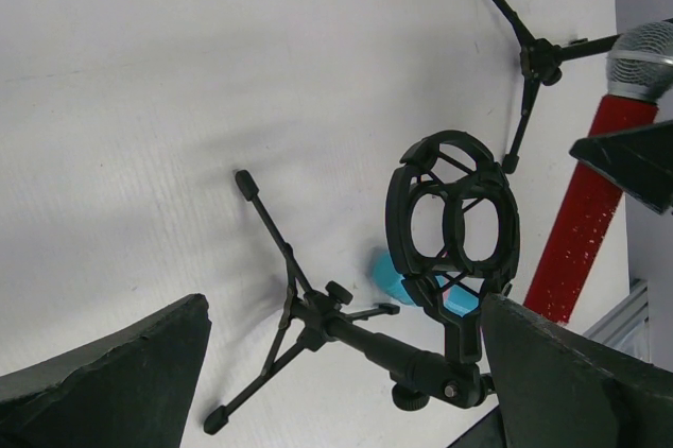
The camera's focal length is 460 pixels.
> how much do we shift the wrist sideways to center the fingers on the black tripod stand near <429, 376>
Right by 0.04 meters.
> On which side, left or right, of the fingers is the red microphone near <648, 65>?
Right.
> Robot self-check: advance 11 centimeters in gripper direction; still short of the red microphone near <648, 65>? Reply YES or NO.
YES.
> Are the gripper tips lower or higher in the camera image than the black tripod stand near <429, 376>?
Higher.
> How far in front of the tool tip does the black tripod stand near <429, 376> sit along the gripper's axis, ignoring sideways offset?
0.02 meters.
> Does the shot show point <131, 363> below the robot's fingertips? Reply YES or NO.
YES.
